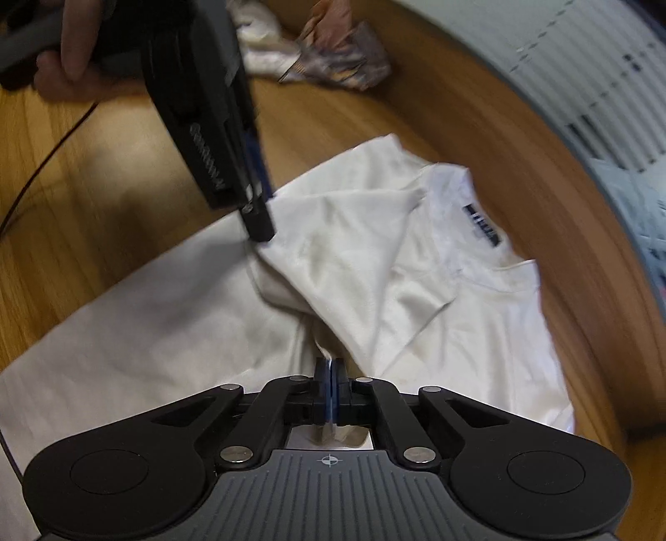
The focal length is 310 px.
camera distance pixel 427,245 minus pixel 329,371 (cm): 13.4
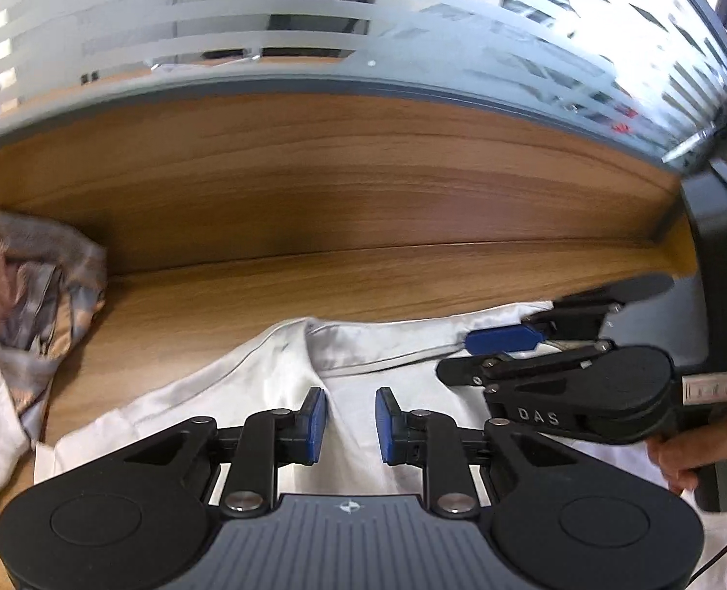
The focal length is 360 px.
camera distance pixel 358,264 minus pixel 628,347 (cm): 15.1
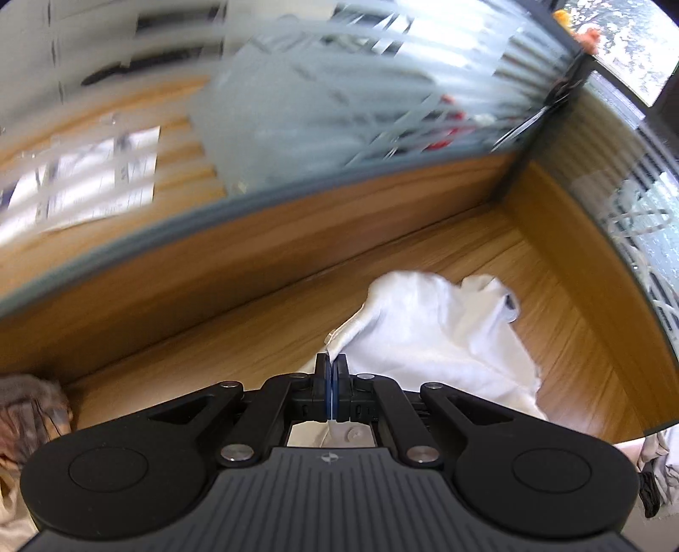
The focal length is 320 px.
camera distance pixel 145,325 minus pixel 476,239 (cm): -21.8
